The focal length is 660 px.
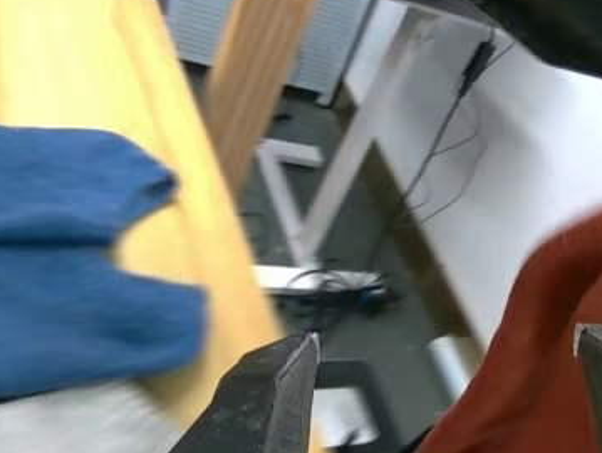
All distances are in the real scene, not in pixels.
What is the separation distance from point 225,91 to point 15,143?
0.163m

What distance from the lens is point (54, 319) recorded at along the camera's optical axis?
1.051ft

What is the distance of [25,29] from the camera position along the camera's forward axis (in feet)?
1.767

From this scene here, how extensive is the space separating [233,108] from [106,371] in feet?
0.885

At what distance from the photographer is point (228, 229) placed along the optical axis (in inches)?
16.94

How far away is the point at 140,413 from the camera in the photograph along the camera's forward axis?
0.301 m

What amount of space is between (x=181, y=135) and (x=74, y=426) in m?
0.262

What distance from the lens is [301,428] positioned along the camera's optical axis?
0.089 meters

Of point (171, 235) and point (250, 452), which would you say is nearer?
point (250, 452)

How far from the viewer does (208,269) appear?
0.395 meters

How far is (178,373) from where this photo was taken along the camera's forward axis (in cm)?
32.9

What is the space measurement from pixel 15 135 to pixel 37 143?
12 millimetres

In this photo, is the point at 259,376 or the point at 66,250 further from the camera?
the point at 66,250

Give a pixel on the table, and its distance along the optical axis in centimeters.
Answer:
(218, 242), 41.7 centimeters

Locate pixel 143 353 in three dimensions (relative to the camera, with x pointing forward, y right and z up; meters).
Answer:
(0.317, -0.073, -0.060)

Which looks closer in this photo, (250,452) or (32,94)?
(250,452)

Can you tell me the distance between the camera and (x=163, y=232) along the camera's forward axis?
1.339 feet

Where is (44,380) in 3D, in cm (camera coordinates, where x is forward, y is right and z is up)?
(29.4, -10.9, -6.6)
